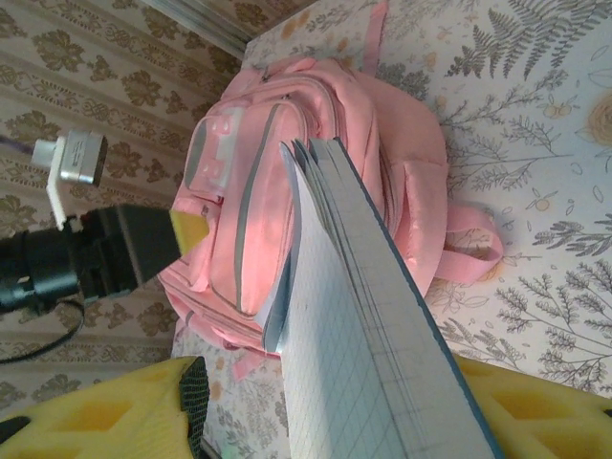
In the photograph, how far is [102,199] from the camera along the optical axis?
663 millimetres

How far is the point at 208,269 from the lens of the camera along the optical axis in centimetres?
44.9

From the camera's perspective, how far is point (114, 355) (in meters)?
0.691

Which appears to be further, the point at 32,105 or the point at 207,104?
the point at 207,104

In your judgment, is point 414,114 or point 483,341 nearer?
point 483,341

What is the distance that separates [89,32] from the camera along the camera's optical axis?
24.95 inches

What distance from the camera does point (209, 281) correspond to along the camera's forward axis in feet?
1.439

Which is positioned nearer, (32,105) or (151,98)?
(32,105)

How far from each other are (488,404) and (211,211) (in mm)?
429

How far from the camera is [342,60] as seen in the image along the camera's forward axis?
0.511m

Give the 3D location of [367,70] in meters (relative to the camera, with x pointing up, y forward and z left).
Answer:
(0.200, 0.469, -0.074)

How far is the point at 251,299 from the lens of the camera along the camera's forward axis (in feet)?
1.200

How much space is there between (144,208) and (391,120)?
0.726 feet

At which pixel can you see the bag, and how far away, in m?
(359,143), 0.305 m

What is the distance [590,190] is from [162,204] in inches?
26.72

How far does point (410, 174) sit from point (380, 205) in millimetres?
38

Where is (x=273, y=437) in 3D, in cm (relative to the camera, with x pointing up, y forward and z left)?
(-25.0, 44.6, 4.3)

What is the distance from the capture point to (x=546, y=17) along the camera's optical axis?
0.315 metres
